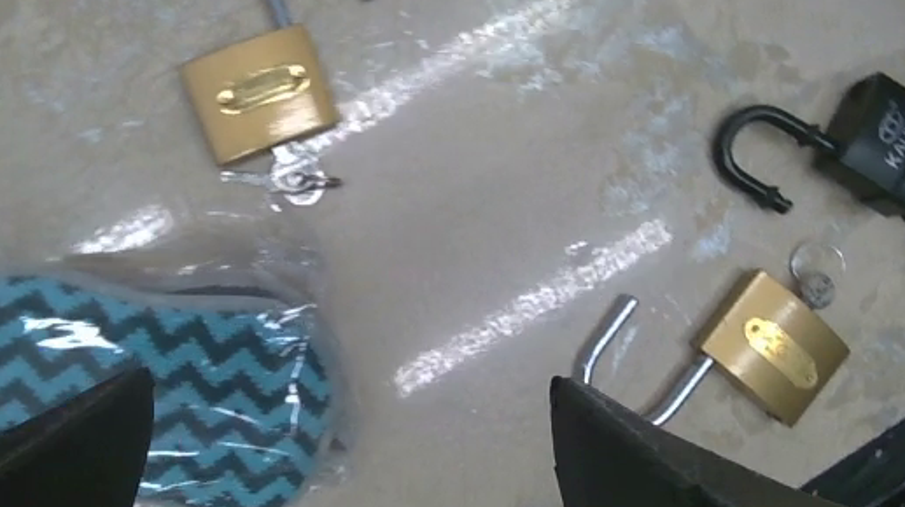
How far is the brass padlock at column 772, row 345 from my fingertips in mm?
approx. 268 mm
